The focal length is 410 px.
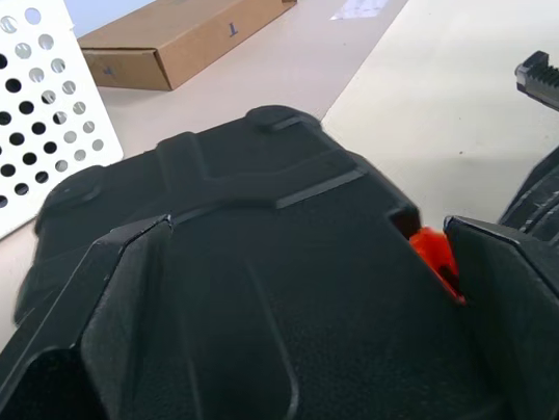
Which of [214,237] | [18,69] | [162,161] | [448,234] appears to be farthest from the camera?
[18,69]

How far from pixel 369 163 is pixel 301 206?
0.101ft

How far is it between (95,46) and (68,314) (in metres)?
0.443

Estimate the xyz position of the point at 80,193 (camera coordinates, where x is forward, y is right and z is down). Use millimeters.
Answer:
(160, -78, -6)

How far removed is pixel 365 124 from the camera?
286 millimetres

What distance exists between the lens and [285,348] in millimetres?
86

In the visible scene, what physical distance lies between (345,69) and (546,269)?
1.079 ft

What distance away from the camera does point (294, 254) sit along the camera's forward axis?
0.107 m

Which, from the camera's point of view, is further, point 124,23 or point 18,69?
point 124,23

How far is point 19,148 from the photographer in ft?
0.830

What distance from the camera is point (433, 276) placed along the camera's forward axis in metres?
0.096

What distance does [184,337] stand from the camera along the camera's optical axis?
0.301ft

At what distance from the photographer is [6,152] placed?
24.9 centimetres

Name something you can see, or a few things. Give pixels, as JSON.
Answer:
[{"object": "desk", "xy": [462, 93]}]

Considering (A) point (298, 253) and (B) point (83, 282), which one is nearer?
(B) point (83, 282)

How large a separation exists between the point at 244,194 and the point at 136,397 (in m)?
0.076

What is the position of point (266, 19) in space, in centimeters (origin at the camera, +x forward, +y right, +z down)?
(52.5, -1.7, -24.5)

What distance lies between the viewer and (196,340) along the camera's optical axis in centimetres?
9.1
